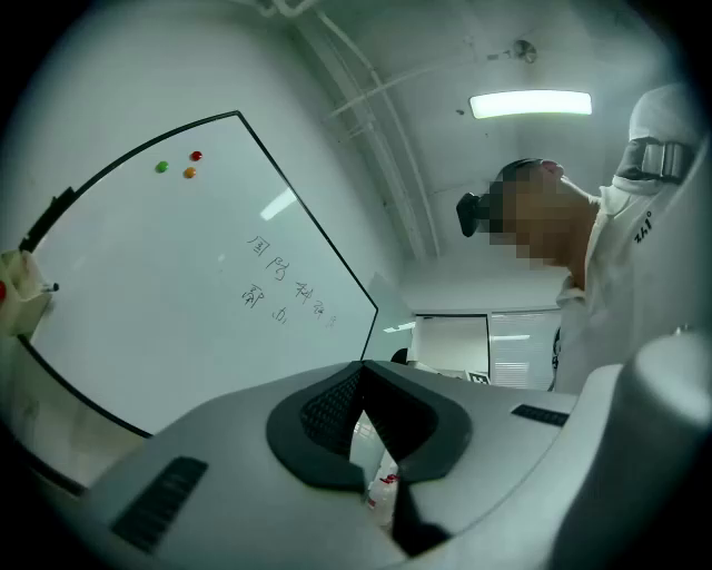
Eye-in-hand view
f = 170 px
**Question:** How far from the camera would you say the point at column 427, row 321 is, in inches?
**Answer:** about 111.4 inches

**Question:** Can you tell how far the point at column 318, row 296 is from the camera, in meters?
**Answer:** about 0.661 meters

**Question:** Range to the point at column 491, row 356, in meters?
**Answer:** about 1.401 meters

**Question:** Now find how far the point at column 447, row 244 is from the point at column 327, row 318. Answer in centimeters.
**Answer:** about 255.2 centimeters

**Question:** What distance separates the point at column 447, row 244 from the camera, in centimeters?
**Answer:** about 252.5 centimeters

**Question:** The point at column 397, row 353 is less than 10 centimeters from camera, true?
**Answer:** no

